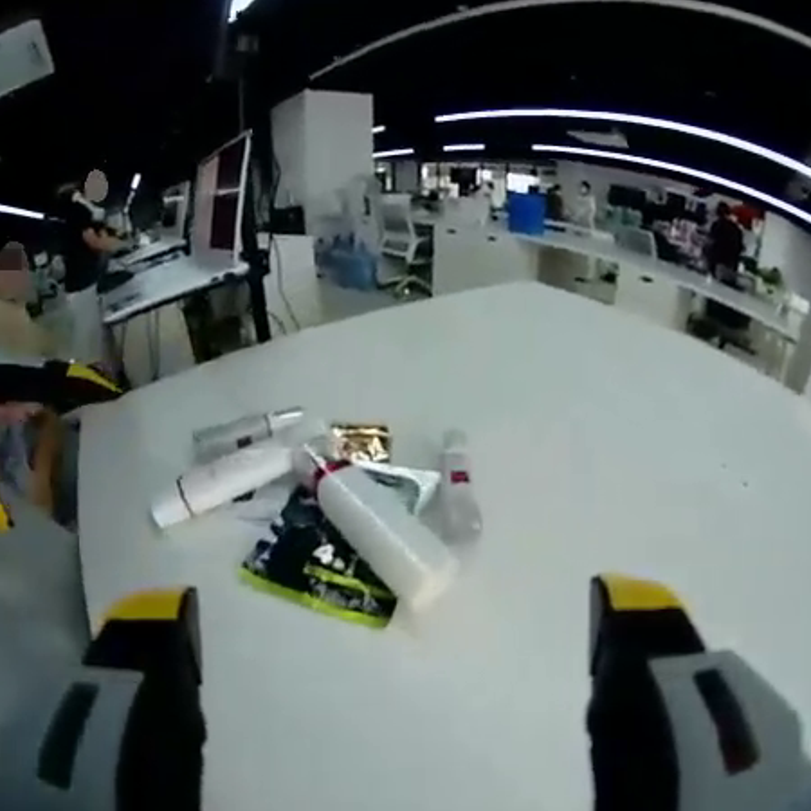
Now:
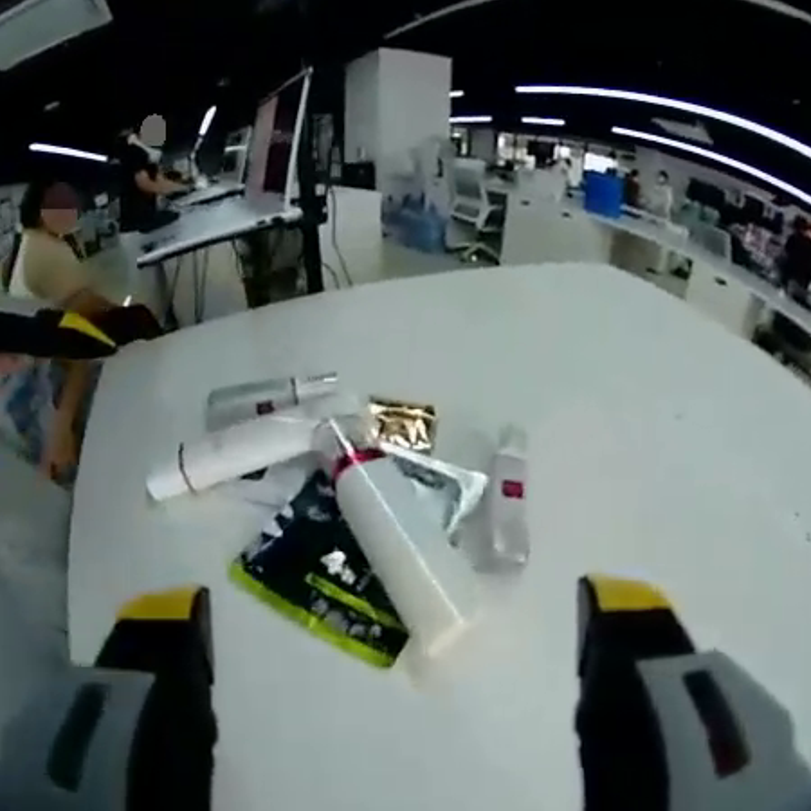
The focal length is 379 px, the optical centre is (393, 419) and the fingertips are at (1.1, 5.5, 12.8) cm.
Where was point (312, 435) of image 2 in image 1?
[291, 457]
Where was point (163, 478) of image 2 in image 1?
[166, 507]
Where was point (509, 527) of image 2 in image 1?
[461, 504]
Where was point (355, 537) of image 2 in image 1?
[341, 533]
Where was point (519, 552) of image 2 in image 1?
[473, 521]
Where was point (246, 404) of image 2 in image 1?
[226, 440]
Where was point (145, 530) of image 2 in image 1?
[152, 554]
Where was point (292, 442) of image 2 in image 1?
[276, 464]
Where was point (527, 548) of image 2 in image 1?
[479, 518]
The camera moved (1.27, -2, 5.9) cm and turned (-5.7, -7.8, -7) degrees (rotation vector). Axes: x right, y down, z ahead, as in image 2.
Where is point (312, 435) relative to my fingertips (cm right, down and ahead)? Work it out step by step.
Match in image 1: (291, 457)
Lens distortion: too large to triangulate
Depth ≈ 27.2 cm
Right of the camera = (x - centre x) · depth / focal length = (312 - 393) · 27.2 / 379 = -5.8 cm
Down from the camera = (y - centre y) · depth / focal length = (435 - 419) · 27.2 / 379 = 1.1 cm
From the fingertips = (right, down, depth) - fingertips = (-5.8, 1.1, 27.2) - (1.1, 5.5, 12.8) = (-6.9, -4.4, 14.4) cm
Between the fingers? no
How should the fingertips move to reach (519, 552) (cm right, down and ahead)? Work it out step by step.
Match in image 1: (473, 521)
Lens distortion: too large to triangulate
Depth ≈ 19.9 cm
Right of the camera ≈ 7.3 cm
Down from the camera ≈ 7.6 cm
From the fingertips = (right, down, depth) - fingertips = (7.3, 7.6, 19.9) - (1.1, 5.5, 12.8) = (6.2, 2.1, 7.1) cm
Between the fingers? no
